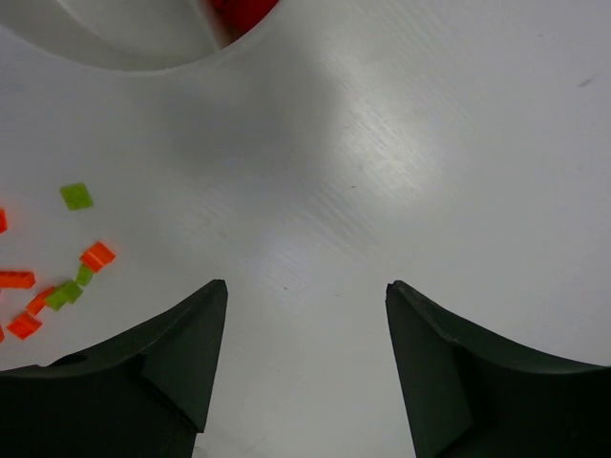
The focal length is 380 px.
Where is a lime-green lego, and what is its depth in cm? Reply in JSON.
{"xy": [77, 197], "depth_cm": 25.0}
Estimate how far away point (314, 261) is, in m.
0.28
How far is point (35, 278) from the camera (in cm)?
27.4
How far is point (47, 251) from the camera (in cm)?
26.5
